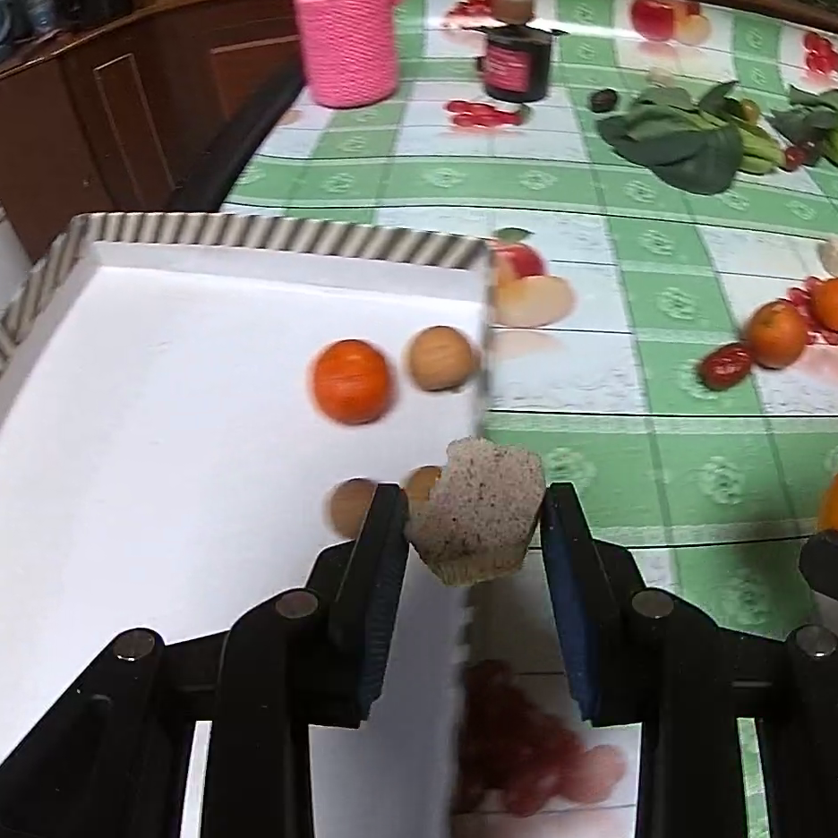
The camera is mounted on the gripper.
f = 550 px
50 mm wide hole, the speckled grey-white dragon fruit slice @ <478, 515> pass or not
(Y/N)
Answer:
Y.
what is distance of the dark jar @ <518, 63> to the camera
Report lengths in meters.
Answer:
0.396 m.
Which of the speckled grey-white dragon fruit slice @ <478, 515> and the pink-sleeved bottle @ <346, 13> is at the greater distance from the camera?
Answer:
The pink-sleeved bottle.
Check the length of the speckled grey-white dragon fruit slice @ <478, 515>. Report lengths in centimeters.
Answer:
3.3 cm.
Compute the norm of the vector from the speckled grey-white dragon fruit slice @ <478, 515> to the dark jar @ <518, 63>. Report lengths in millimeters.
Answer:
392 mm.
